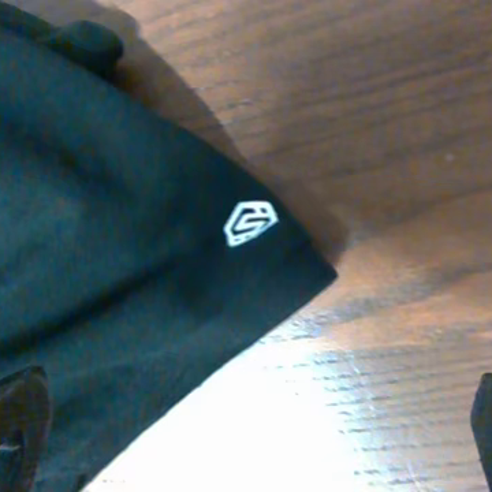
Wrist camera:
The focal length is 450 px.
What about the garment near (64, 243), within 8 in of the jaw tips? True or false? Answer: true
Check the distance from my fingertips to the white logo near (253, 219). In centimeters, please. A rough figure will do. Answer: 7 cm
